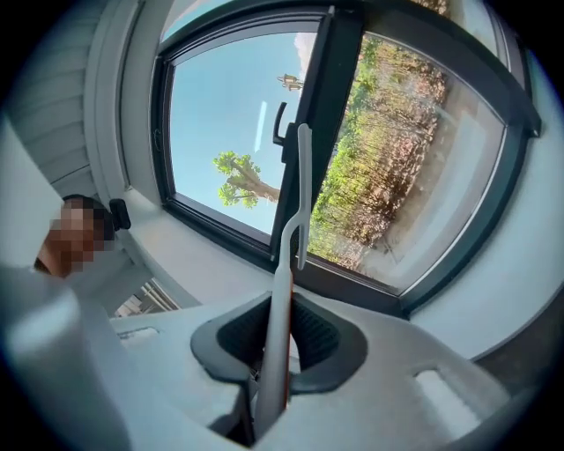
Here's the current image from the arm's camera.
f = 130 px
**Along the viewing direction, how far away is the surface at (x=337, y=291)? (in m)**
Approximately 0.462 metres.

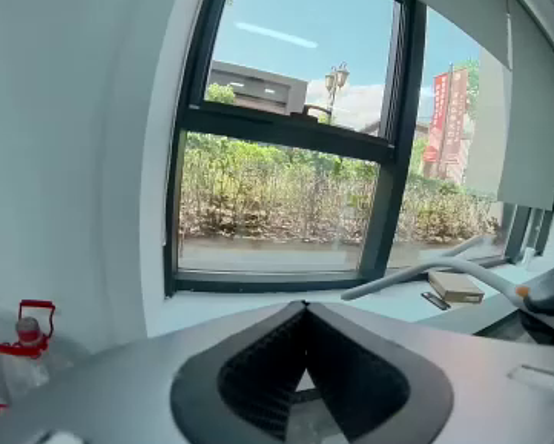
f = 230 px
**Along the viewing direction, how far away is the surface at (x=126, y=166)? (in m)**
Approximately 0.450 metres.

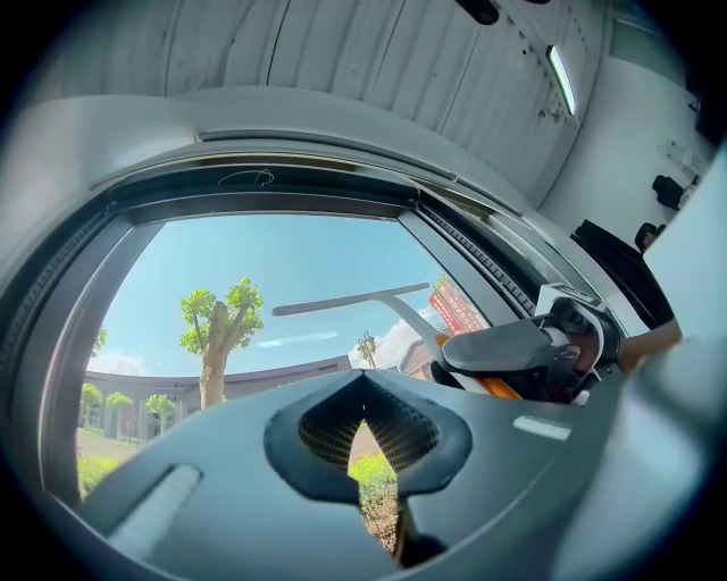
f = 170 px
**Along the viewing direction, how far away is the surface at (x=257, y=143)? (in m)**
Approximately 0.610 metres.

